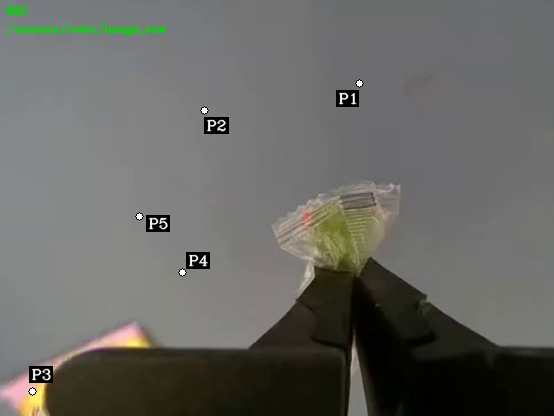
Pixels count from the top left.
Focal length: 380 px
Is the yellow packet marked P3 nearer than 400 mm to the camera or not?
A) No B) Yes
B)
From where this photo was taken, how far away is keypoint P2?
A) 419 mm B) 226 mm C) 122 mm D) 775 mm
C)
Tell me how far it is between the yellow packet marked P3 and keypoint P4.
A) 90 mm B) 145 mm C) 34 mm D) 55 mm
A)
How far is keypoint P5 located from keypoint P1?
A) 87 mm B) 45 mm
A)
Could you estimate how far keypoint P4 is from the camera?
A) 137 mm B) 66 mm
A)
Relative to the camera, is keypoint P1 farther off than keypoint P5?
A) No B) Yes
A)
